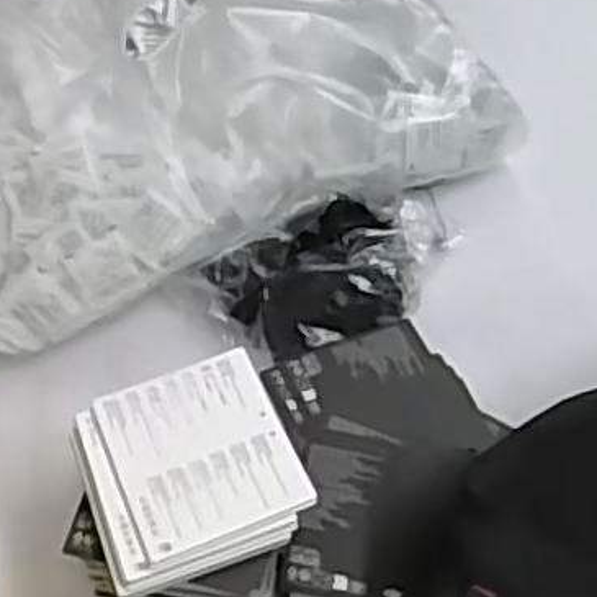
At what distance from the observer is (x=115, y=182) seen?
677mm

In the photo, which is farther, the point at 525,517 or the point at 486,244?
the point at 486,244

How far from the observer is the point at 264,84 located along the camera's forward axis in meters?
0.70

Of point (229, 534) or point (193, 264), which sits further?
point (193, 264)

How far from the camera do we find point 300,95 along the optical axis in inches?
27.96

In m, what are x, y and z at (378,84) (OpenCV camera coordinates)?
(0.057, -0.152, 0.733)

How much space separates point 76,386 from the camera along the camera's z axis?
67.0cm

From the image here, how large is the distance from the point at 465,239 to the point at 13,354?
1.028 ft

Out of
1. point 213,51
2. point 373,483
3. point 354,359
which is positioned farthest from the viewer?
point 213,51

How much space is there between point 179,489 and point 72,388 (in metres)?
0.16

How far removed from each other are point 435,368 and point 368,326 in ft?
0.16

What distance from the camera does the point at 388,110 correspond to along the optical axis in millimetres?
724

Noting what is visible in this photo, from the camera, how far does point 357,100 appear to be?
0.72 meters

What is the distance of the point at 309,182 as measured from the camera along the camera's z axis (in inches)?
27.70

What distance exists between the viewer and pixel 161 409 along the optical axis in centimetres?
56.7

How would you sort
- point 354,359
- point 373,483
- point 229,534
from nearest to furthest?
point 229,534, point 373,483, point 354,359

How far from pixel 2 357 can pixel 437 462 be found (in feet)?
0.93

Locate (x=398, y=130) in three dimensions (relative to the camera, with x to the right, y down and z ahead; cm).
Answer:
(7.0, -11.8, 72.4)

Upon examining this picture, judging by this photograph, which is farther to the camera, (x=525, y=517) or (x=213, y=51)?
(x=213, y=51)

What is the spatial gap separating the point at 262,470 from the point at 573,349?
26.0cm

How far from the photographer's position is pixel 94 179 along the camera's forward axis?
2.218 feet

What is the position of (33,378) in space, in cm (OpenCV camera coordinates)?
(-17.2, 5.2, 67.0)

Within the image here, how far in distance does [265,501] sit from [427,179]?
0.30 metres
